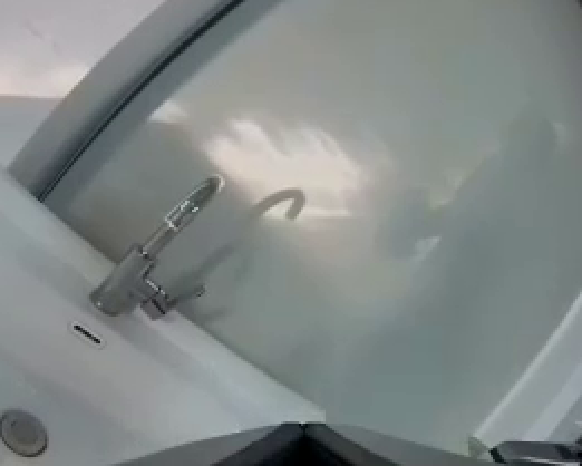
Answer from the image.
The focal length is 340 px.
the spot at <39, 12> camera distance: 16.5 inches
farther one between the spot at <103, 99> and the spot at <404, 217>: the spot at <404, 217>
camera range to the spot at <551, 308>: 43.0 inches
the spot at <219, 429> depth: 19.1 inches
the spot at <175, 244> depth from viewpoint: 26.6 inches
